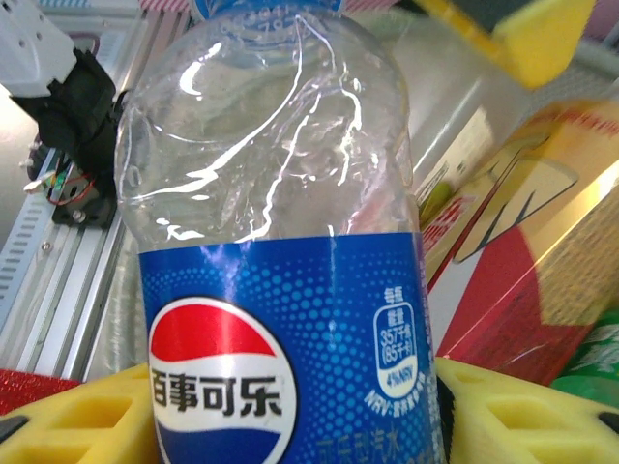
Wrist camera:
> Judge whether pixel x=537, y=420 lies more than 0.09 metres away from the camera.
No
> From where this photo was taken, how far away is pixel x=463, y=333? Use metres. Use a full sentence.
The z-distance from the camera to pixel x=463, y=333 is 0.123 metres.
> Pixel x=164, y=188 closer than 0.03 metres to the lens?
No
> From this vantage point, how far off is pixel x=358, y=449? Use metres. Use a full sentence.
The depth of pixel x=358, y=449 is 0.054 metres.
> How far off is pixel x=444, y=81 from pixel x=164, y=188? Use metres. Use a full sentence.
Pixel x=164, y=188 and pixel x=444, y=81 sit about 0.136 metres from each other.
